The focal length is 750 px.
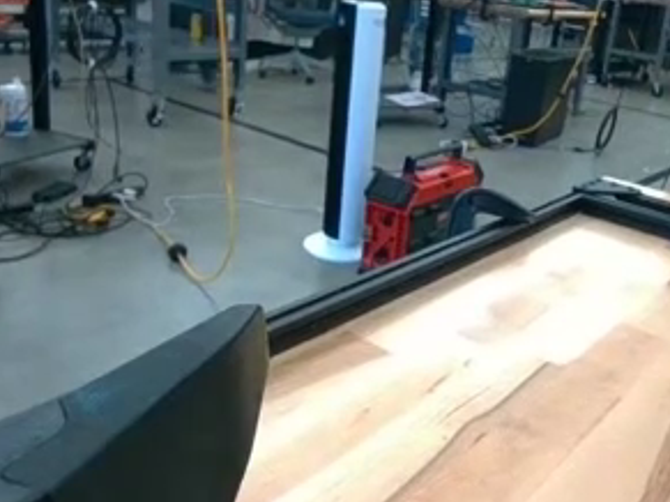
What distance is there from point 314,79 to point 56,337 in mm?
3495

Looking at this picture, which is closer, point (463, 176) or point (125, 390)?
point (125, 390)

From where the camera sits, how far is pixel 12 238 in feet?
8.732

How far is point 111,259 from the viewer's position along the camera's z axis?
2555 mm

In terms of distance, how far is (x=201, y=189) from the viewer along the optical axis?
3.226 meters

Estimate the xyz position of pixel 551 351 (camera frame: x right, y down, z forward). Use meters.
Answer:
(0.152, 0.070, 0.511)

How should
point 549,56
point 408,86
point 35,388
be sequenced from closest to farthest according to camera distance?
1. point 35,388
2. point 549,56
3. point 408,86

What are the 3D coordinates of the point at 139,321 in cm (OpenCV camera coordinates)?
(-53.3, 19.3, 219.6)

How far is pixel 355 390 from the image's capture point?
0.456 metres

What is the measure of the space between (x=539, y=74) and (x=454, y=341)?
4.005 meters

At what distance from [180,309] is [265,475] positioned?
1925 millimetres

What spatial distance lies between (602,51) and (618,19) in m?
0.244

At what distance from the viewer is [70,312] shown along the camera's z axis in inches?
87.28

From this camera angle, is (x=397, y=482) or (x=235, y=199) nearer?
(x=397, y=482)

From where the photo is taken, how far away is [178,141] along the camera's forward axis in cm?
382.9

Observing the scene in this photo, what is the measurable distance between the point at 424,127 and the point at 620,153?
3.702ft

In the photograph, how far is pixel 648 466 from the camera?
0.398 m

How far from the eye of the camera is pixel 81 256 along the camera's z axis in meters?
2.561

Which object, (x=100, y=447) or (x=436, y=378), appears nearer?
(x=100, y=447)

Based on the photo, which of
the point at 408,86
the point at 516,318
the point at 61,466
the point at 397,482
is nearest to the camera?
the point at 61,466

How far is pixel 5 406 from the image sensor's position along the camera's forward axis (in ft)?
5.923

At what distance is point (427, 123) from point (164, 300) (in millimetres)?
2501

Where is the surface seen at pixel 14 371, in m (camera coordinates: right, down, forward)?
(-0.757, 0.287, 1.935)
